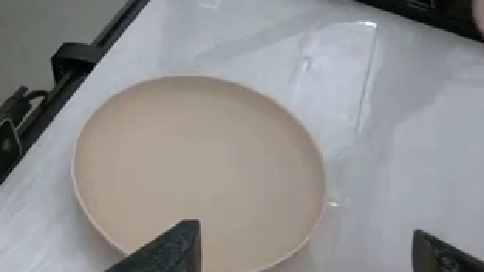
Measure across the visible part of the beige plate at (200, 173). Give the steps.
Physical size ~ 19.1 cm
Edge pixels: (79, 135), (321, 214)
Apparent size = sqrt((321 - 79)**2 + (214 - 135)**2) = 255 px
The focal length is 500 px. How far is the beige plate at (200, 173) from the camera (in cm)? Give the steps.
Distance from the camera = focal length * physical size / apparent size = 500 * 19.1 / 255 = 37.5 cm
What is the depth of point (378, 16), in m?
0.637
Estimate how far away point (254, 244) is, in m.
0.365
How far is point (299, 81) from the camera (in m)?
0.521
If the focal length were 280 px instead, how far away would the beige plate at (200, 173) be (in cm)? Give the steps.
Distance from the camera = focal length * physical size / apparent size = 280 * 19.1 / 255 = 21.0 cm
